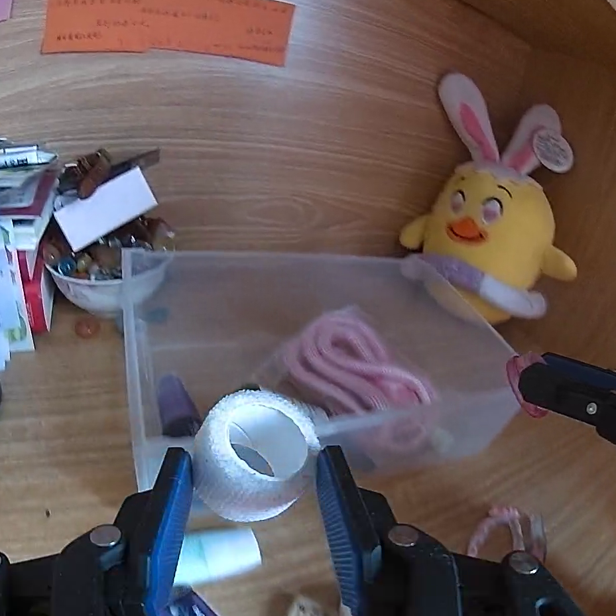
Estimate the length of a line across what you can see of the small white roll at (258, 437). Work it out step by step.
Actual span ≈ 4.2 cm
Edges: (239, 521), (269, 392)
Apparent span = √((269 - 239)² + (521 - 392)²) = 132 px
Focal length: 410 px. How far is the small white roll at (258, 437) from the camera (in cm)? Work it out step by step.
Depth = focal length × actual span / apparent span = 410 × 4.2 / 132 = 13.0 cm
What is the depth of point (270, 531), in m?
0.209
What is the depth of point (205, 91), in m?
0.294
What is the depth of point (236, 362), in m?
0.305
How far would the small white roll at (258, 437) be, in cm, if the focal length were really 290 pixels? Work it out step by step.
Depth = focal length × actual span / apparent span = 290 × 4.2 / 132 = 9.2 cm
